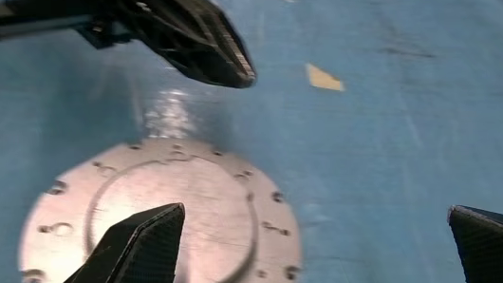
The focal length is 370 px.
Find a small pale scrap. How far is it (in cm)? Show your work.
Location: (320, 79)
Endpoints: (307, 72), (344, 91)
Apparent span = √((344 − 307)² + (91 − 72)²) = 42 px
Real span ≈ 3.2 cm
Depth = focal length × real span ÷ apparent span = 370 × 3.2 ÷ 42 = 28.2 cm
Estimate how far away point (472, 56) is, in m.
0.38
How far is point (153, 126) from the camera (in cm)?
23.1
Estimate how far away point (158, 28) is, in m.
0.14
